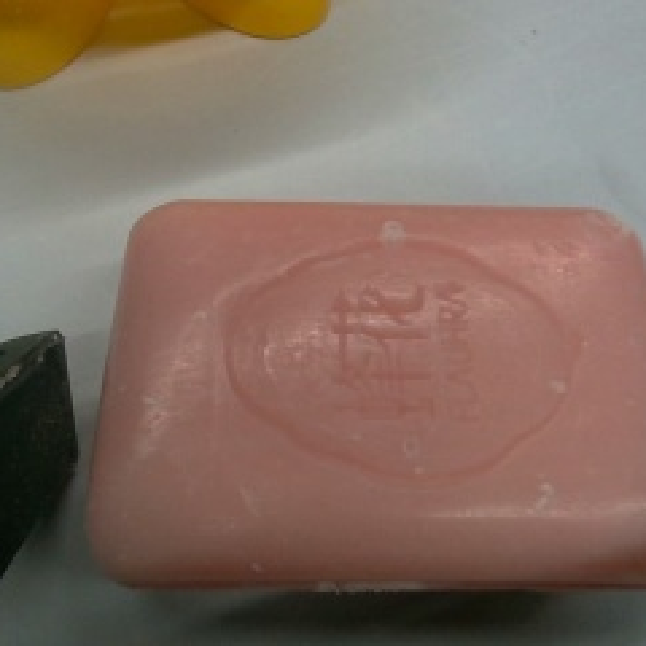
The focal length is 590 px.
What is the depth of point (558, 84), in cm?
13.4
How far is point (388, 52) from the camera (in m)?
0.136
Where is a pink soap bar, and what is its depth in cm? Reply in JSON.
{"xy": [397, 418], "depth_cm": 6.4}
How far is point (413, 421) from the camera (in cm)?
6.4
